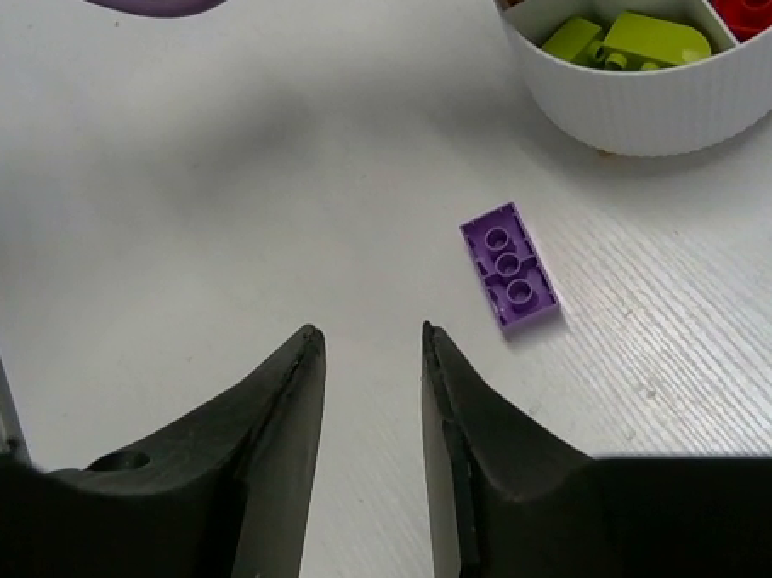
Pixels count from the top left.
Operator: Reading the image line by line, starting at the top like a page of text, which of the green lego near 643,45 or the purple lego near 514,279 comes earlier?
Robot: the green lego
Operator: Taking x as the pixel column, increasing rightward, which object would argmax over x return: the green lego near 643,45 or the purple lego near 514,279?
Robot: the green lego
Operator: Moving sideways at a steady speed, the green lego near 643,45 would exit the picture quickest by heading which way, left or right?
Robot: right
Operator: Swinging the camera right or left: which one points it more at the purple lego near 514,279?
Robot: right
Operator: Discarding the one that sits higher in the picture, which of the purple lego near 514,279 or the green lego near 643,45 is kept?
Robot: the purple lego
